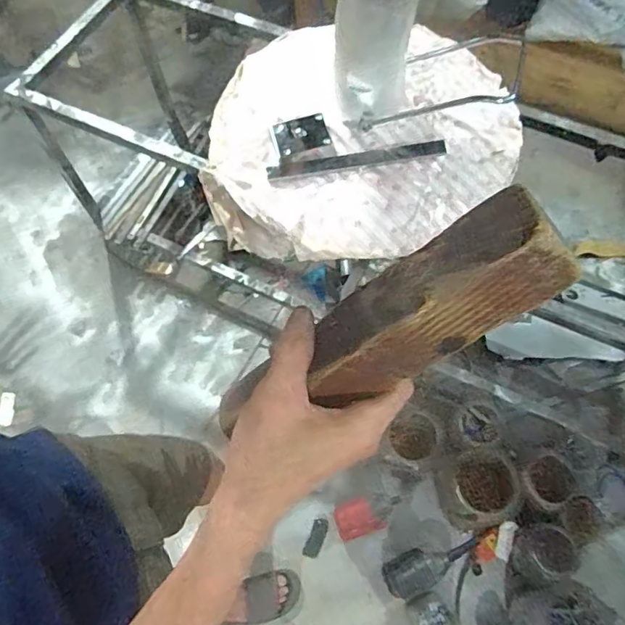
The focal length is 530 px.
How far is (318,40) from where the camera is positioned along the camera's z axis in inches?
47.59

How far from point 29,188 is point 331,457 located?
1942mm

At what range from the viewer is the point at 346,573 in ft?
4.370

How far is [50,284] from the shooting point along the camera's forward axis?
1.712m

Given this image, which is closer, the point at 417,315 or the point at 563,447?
the point at 417,315

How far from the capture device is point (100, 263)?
174.2 centimetres

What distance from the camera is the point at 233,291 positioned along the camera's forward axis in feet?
5.452

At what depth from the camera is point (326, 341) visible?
12.39 inches

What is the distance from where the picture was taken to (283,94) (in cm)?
113.0

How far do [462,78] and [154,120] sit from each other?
1.286 metres

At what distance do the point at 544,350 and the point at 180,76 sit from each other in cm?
168.1

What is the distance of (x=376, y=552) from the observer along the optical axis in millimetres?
1346

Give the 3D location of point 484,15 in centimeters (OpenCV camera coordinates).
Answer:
(55.3, -95.3, 169.5)

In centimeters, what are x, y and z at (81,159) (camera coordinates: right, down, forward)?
(-85.1, -56.3, 194.6)

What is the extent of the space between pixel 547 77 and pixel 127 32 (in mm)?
1544

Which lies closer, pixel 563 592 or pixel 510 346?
pixel 563 592

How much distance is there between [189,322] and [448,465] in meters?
0.862

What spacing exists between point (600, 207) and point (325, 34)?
109.9cm

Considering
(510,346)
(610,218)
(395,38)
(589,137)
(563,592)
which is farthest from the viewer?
(610,218)

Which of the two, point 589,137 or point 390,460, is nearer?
point 589,137

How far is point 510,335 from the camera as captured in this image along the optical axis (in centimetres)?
154.9

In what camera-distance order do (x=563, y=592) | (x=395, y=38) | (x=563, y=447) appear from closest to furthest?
(x=395, y=38)
(x=563, y=592)
(x=563, y=447)

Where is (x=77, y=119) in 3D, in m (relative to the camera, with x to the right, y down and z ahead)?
(-0.525, -0.432, 1.181)
